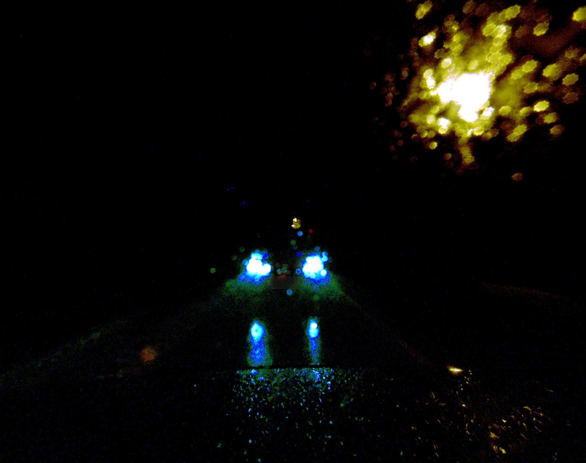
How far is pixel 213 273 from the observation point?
11.8m

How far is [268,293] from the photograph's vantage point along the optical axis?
5.91 meters

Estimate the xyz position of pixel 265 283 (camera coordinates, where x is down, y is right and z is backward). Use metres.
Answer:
(1.23, -0.65, -5.88)

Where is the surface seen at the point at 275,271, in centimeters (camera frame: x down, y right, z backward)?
(96, -42, -597)

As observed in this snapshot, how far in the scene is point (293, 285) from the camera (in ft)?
19.4

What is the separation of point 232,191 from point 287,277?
37.7 m

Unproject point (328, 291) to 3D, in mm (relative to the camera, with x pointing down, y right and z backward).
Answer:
(1810, 1057, -7582)

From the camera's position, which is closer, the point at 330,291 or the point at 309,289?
the point at 309,289

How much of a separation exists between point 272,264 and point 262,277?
511mm

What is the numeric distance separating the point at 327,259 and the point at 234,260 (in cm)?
688

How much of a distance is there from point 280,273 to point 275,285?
314mm

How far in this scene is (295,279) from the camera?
626 centimetres

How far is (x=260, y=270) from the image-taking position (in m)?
6.11

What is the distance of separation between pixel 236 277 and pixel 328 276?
3.96 meters

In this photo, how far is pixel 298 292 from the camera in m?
6.05

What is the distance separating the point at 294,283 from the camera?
5.95 meters

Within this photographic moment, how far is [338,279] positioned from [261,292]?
457 centimetres

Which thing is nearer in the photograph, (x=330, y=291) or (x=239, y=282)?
(x=330, y=291)

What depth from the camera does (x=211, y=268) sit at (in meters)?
13.3

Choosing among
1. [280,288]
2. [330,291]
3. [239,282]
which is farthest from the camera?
[239,282]

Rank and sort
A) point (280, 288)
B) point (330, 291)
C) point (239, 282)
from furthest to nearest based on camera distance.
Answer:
1. point (239, 282)
2. point (330, 291)
3. point (280, 288)

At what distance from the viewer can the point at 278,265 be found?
6.25m
